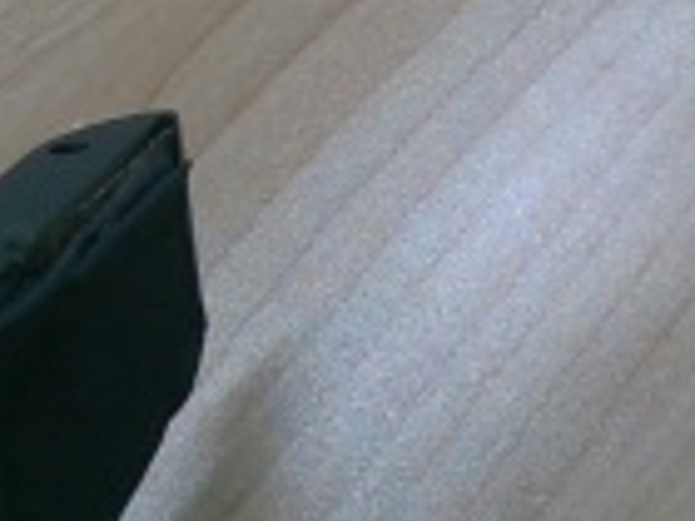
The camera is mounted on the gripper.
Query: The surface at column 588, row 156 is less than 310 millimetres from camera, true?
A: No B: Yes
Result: B
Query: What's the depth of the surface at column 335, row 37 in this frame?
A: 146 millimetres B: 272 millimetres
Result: A
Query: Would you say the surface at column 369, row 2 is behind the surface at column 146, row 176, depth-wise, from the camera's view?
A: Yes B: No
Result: A
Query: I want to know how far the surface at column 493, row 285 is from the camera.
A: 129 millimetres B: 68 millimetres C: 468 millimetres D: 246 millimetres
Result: A
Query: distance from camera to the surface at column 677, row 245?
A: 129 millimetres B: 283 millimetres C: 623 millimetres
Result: A
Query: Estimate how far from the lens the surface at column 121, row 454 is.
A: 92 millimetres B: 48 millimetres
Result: A
